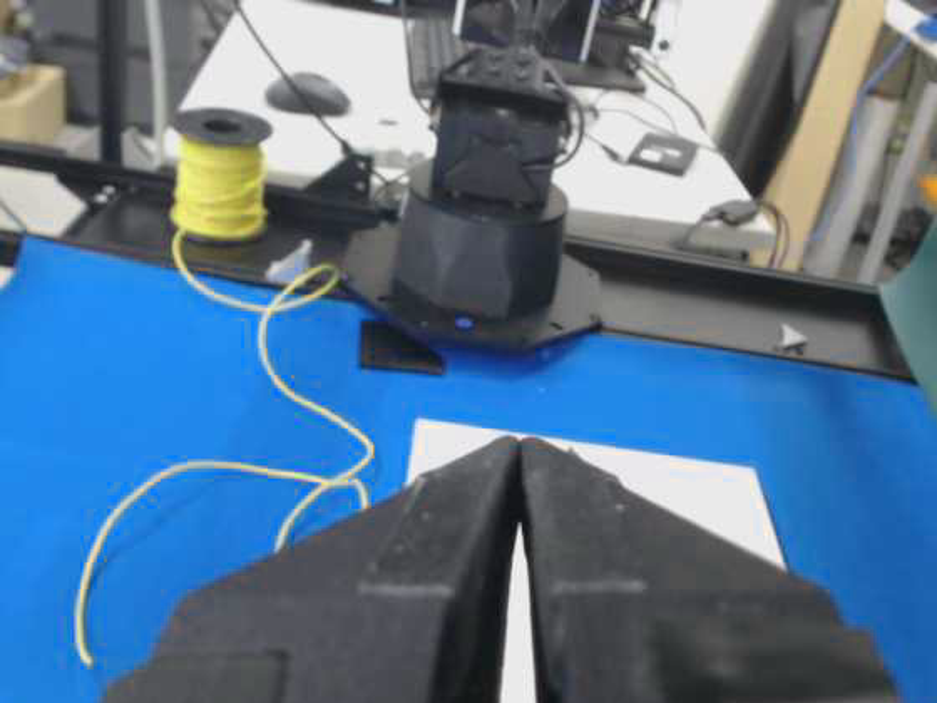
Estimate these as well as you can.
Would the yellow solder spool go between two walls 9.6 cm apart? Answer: Yes
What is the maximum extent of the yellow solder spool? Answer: 10.0 cm
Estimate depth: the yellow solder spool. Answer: 77.6 cm
